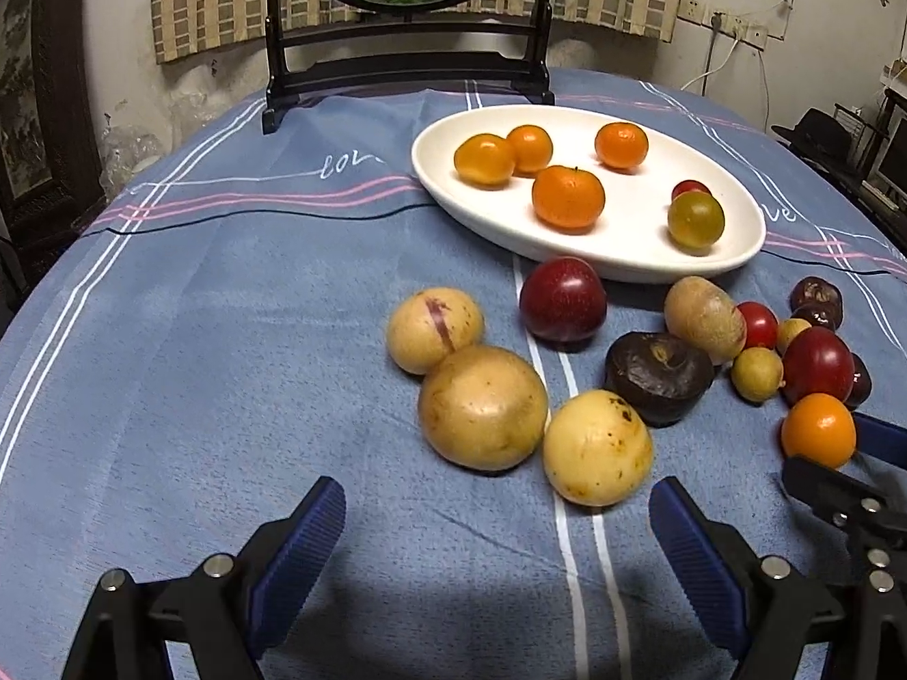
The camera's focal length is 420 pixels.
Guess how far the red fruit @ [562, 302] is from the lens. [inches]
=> That's 6.7in.
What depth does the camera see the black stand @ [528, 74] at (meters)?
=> Somewhere near 0.459m.
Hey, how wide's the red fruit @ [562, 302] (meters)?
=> Just about 0.037m.
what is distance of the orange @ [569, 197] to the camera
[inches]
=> That's 8.9in.
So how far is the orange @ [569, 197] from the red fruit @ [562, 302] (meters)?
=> It comes to 0.089m.
